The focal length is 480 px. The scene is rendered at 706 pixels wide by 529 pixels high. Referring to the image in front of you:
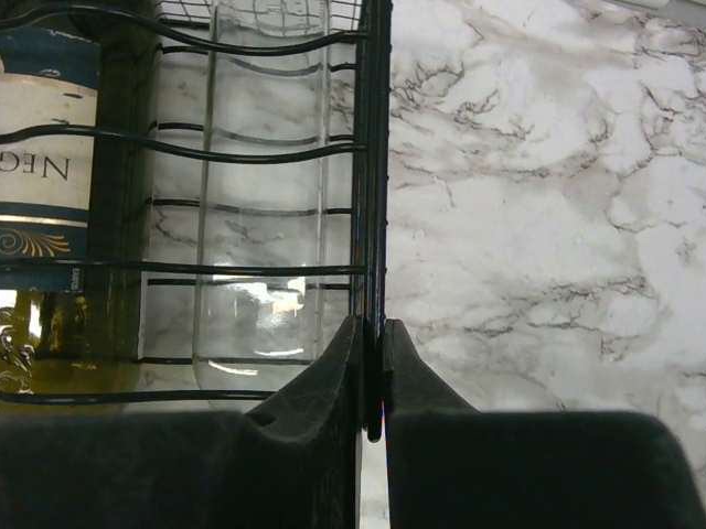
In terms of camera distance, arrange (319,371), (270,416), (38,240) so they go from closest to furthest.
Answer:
(270,416)
(319,371)
(38,240)

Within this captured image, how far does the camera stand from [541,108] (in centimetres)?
29.7

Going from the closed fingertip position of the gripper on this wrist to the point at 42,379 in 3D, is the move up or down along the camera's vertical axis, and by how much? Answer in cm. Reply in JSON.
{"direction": "down", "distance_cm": 2.5}

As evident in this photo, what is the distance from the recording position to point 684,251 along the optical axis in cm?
29.6

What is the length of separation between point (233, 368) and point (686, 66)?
1.164 ft

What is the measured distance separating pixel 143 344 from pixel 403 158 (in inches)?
7.02

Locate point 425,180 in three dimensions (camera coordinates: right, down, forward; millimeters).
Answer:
(44, -51, 286)

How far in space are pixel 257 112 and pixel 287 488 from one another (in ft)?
0.853

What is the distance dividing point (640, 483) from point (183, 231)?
0.269 m

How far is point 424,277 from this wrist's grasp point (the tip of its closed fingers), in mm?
137

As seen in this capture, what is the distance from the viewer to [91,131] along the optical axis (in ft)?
0.655

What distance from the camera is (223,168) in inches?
10.86

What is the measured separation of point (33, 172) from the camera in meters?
0.190

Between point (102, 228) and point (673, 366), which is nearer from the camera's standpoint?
point (102, 228)

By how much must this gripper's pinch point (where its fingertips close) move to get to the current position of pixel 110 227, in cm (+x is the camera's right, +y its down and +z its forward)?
(-11.0, -3.5, 6.1)

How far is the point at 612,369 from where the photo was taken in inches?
11.23

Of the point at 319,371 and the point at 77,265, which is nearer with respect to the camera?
the point at 319,371

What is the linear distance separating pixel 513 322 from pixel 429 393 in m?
0.215

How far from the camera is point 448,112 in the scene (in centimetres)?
29.1

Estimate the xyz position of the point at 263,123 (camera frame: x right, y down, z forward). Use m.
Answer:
(-0.051, -0.080, 0.279)

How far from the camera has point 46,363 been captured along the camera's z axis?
19.4 cm

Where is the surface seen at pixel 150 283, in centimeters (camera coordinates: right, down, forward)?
(-10.8, 1.0, 26.7)

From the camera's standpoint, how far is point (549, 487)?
0.030 metres

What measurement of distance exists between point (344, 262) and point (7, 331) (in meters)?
0.153

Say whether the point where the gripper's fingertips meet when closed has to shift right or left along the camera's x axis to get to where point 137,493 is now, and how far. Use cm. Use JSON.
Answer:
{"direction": "left", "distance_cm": 2.3}

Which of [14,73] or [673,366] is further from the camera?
[673,366]

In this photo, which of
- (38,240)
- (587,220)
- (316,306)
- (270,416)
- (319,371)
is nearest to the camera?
(270,416)
